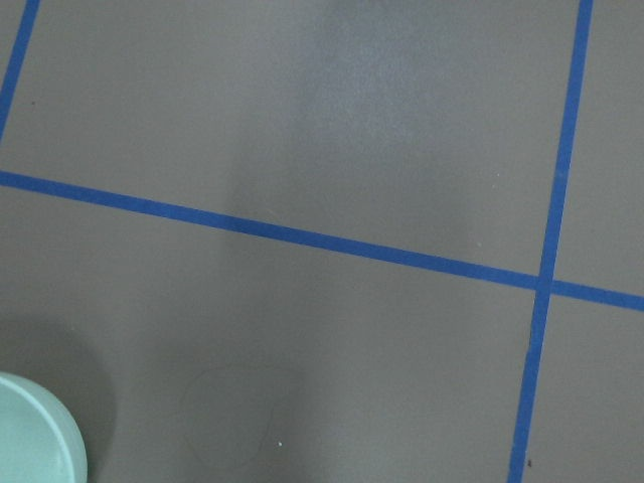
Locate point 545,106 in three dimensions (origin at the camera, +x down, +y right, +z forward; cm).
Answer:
(-9.7, 16.1, 33.3)

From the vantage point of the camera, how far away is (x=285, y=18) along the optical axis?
339mm

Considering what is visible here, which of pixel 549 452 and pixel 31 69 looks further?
pixel 31 69

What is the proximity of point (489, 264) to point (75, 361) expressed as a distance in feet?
0.957

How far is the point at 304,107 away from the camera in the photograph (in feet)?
1.092

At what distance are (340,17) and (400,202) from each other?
5.61 inches

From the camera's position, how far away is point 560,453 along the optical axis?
313 mm

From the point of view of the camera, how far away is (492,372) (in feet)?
1.040

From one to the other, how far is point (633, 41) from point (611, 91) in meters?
0.042

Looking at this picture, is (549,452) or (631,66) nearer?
(549,452)

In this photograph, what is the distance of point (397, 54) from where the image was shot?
1.103ft

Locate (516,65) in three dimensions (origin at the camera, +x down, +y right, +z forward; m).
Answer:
(-0.126, 0.141, 0.335)

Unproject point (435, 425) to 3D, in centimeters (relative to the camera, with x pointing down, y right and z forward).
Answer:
(12.4, 7.7, 31.4)

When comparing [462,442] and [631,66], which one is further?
[631,66]

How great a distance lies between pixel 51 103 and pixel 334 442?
1.016 feet

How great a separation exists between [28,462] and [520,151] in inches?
15.61

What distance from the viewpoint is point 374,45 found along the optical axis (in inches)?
13.26

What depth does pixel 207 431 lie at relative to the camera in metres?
0.313

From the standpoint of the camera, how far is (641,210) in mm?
327

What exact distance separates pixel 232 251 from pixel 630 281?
277 millimetres

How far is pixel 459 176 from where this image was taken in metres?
0.329
